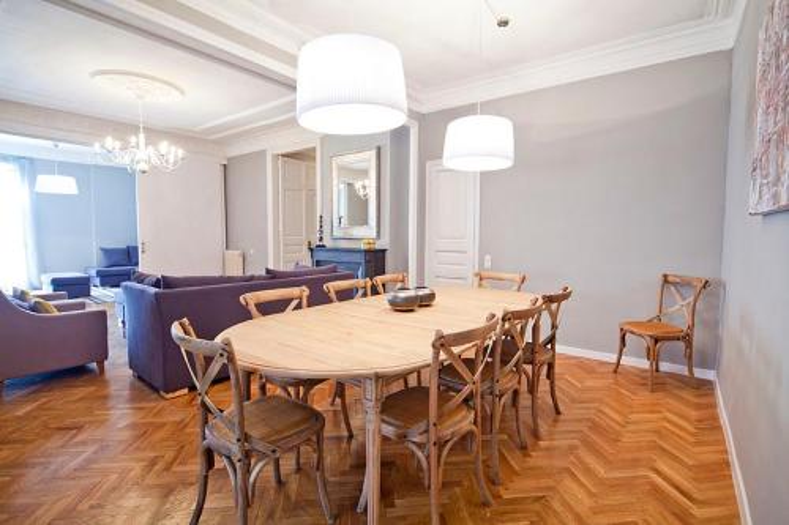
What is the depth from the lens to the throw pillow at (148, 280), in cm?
308.8
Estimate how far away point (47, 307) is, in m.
3.215
